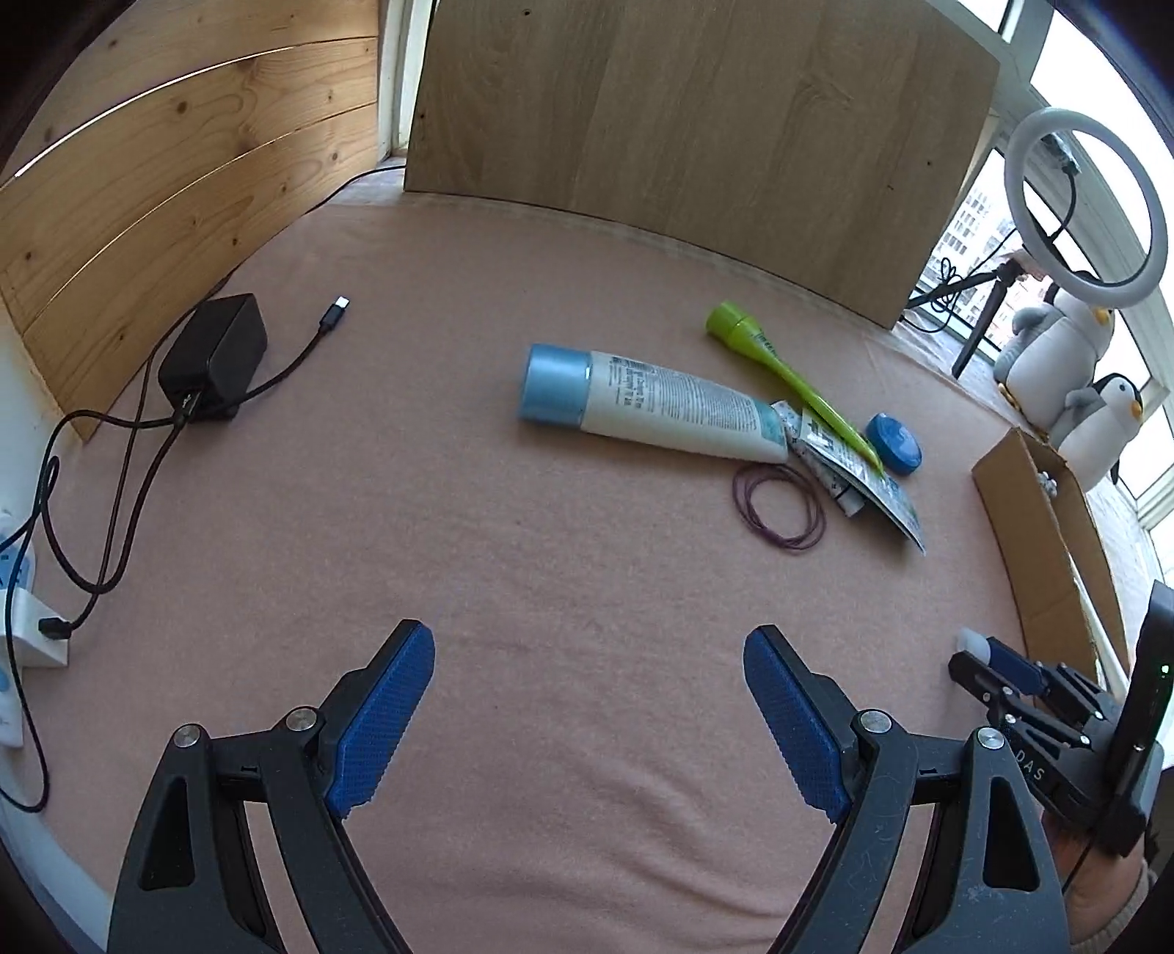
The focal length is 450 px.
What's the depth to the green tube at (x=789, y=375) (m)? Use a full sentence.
The z-distance from the camera to the green tube at (x=789, y=375) is 0.25 m.
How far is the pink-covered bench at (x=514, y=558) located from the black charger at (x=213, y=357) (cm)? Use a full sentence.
The segment joining the pink-covered bench at (x=514, y=558) and the black charger at (x=213, y=357) has a length of 17 cm.
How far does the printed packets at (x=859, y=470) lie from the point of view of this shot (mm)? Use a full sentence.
Looking through the camera, the printed packets at (x=859, y=470) is about 222 mm away.
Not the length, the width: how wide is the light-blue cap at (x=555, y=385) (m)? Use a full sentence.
Width-wise, the light-blue cap at (x=555, y=385) comes in at 0.03 m.
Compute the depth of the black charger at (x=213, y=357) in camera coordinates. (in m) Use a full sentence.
The black charger at (x=213, y=357) appears at a camera distance of 0.15 m.
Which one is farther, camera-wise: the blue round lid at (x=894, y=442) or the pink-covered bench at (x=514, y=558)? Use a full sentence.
Measured from the camera, the farther of the blue round lid at (x=894, y=442) and the pink-covered bench at (x=514, y=558) is the blue round lid.
